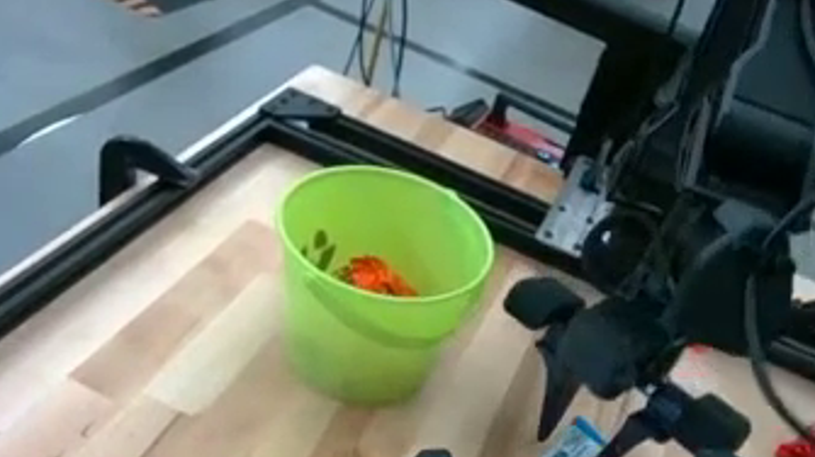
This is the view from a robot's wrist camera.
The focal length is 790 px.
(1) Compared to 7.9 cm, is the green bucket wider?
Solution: Yes
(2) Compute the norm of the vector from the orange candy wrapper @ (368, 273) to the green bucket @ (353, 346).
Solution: ~8 cm
